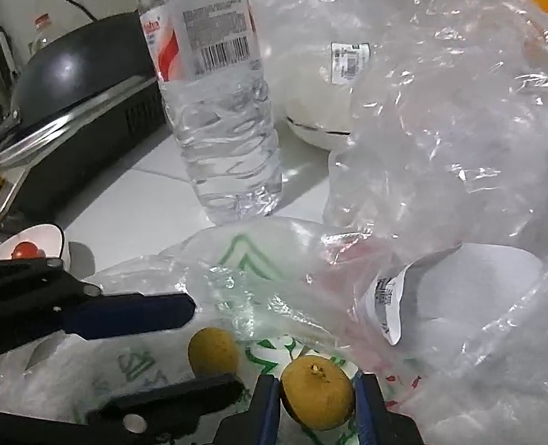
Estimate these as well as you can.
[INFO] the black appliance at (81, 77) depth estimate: 40.2cm
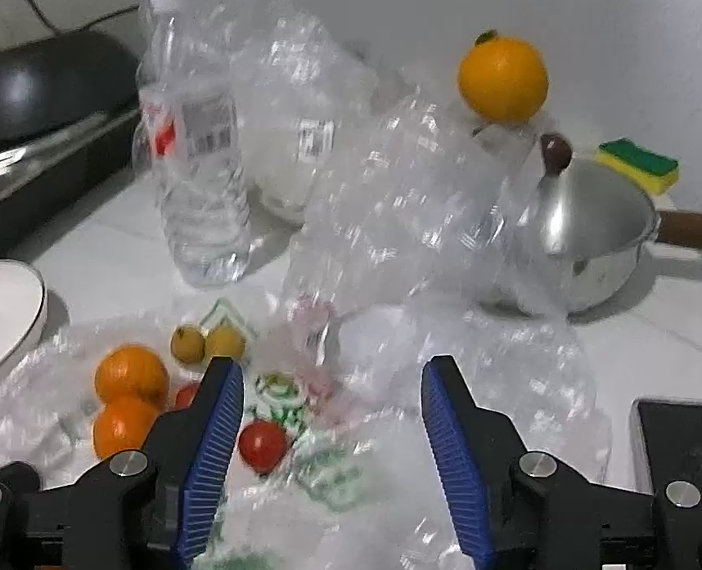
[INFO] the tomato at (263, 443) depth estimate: 24.3cm
